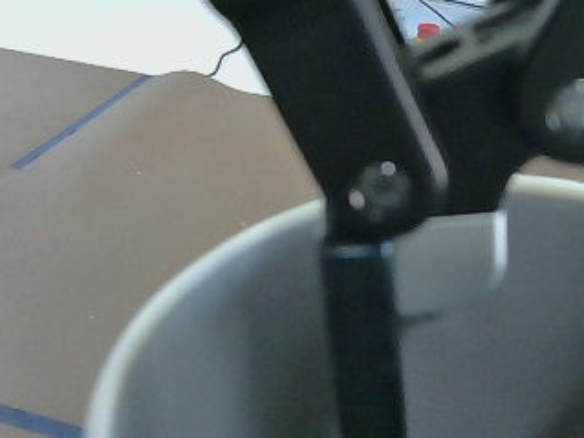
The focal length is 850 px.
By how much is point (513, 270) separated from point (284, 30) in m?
0.069

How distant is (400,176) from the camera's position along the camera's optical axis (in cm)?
8.9

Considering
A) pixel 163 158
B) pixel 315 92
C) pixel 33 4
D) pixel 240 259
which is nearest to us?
pixel 315 92

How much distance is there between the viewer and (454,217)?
0.100 metres

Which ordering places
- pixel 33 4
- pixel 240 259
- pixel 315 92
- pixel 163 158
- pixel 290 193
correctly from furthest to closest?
pixel 33 4 > pixel 163 158 > pixel 290 193 > pixel 240 259 > pixel 315 92

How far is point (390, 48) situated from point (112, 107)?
668 millimetres

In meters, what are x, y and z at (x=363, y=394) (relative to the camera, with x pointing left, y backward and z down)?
(-0.008, -0.089, 0.018)

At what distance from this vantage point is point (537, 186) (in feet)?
0.418

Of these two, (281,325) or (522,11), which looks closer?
(522,11)

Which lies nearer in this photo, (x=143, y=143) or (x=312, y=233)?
(x=312, y=233)

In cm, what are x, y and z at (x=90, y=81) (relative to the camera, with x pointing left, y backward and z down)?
(17.8, -77.2, -12.3)

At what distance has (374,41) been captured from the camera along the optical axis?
0.083m

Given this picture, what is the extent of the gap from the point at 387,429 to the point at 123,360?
0.128ft

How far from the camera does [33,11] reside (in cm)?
123.8

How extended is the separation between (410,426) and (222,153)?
1.736ft

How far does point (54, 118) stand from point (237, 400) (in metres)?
0.621

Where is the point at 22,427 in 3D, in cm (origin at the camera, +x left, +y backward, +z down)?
(12.6, -42.0, 9.8)

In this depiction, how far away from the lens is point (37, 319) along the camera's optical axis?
1.605ft

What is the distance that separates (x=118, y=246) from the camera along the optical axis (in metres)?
0.552

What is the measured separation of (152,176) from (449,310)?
0.513 meters

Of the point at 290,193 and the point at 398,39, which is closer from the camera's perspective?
the point at 398,39

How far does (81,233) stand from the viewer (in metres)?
0.564

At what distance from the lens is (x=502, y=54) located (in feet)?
0.298
